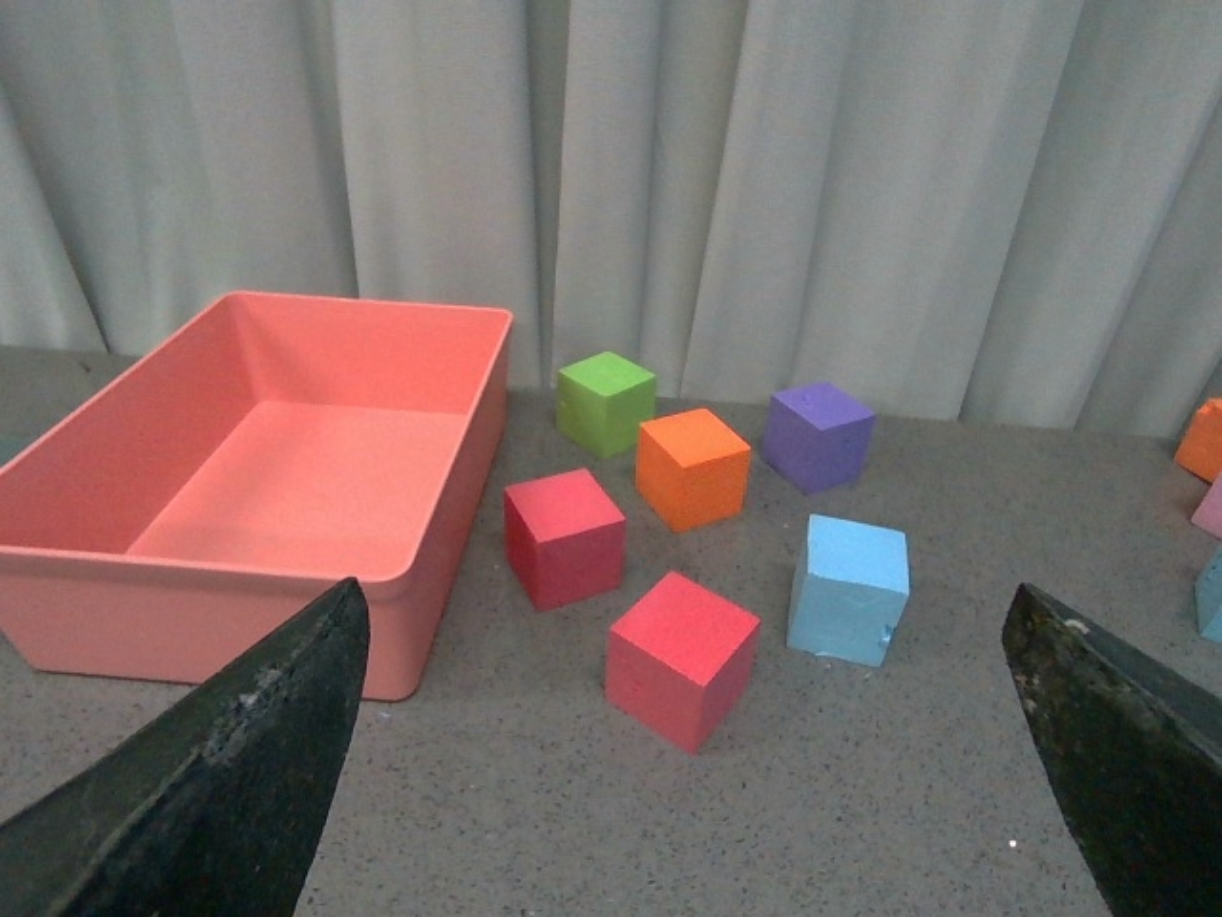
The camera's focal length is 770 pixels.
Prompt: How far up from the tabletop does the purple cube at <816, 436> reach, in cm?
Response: Its top is 6.2 cm up.

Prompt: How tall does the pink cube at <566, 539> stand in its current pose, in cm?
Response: I'd say 5.8 cm.

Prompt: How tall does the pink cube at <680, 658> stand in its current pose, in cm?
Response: It's 5.6 cm tall.

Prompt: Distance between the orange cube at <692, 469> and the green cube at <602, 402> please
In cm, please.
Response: Roughly 11.4 cm.

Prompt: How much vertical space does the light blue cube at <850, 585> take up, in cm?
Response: Its top is 6.2 cm up.

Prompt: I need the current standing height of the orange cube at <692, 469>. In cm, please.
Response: Its top is 6.1 cm up.

